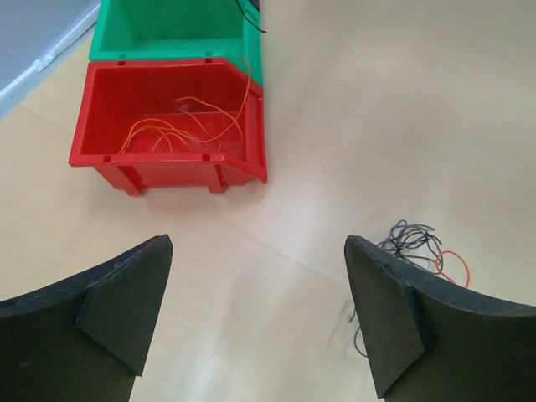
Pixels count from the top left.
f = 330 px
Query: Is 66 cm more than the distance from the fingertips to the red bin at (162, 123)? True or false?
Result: True.
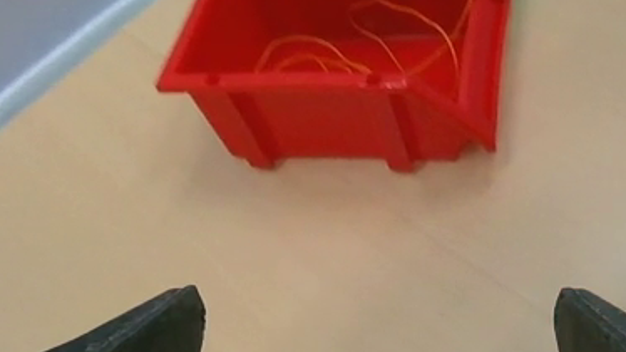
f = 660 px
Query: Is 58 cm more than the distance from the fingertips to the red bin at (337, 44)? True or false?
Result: True.
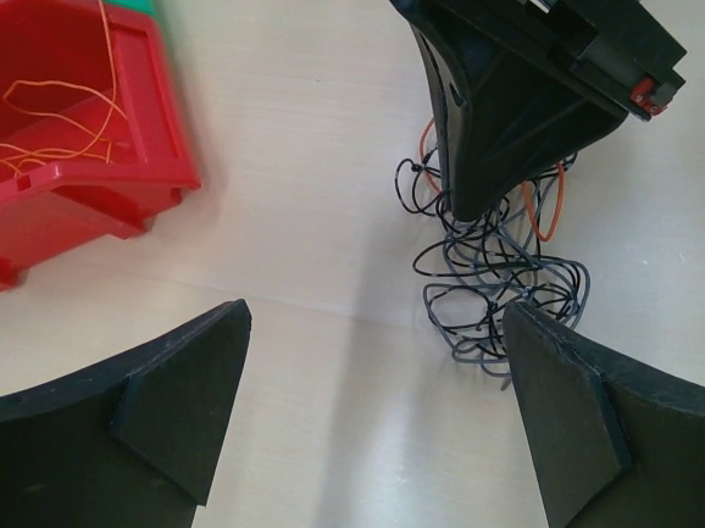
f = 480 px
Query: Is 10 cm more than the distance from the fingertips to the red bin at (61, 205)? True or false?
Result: False.
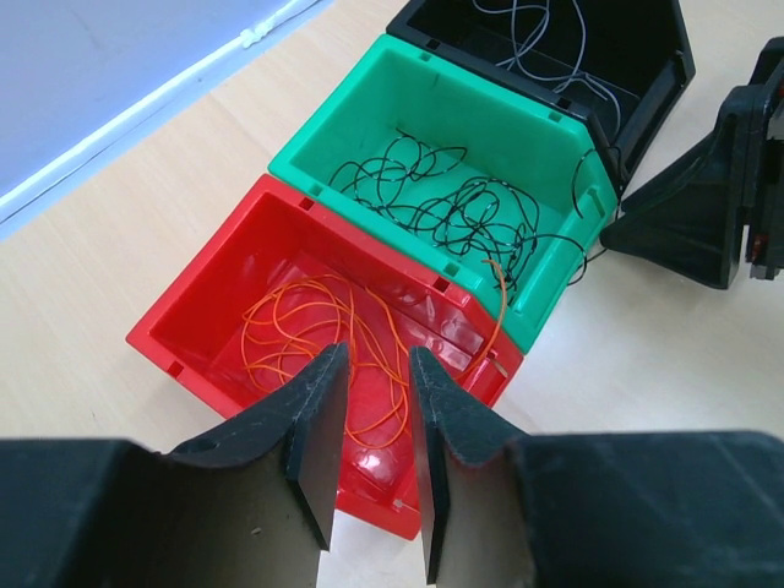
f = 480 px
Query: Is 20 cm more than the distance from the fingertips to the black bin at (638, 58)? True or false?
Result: False.
